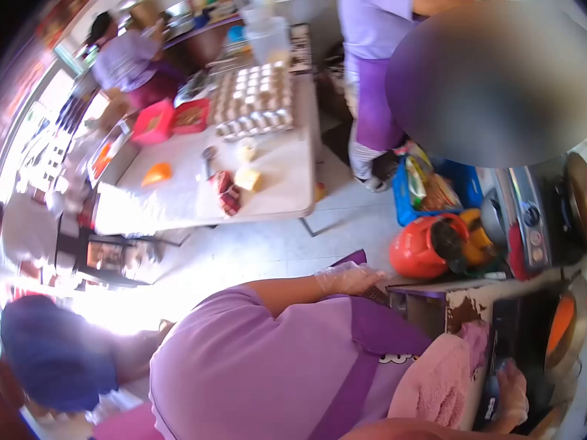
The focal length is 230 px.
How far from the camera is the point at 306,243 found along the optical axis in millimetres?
1344

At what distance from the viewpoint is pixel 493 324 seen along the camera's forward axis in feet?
1.255

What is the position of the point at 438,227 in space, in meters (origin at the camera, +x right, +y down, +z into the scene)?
(0.560, 0.027, 0.746)

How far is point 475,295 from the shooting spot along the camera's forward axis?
44.8cm

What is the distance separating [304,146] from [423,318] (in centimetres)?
80.9

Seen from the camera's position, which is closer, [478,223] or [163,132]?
[478,223]

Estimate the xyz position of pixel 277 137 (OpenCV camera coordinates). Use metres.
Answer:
(-0.061, -0.297, 0.771)

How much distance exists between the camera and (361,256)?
0.695 meters

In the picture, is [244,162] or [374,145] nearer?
[244,162]

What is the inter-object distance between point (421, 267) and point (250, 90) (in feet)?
3.284

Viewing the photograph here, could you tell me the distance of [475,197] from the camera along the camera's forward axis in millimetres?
991

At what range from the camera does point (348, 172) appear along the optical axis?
1450 millimetres

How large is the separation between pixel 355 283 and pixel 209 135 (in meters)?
0.789

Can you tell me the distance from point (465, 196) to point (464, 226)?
477 mm

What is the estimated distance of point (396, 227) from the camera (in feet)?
4.469

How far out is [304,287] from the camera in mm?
426

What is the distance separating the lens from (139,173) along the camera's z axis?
90.2 cm

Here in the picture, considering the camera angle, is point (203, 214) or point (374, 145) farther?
point (374, 145)

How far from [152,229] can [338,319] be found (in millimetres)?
844

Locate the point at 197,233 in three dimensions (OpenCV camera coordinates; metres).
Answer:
(-0.723, 0.098, 1.587)

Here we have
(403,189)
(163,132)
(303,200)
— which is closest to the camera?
(303,200)

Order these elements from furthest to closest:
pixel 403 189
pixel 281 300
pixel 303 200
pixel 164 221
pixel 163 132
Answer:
pixel 403 189 > pixel 163 132 > pixel 164 221 > pixel 303 200 > pixel 281 300

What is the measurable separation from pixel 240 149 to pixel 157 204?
0.440 meters
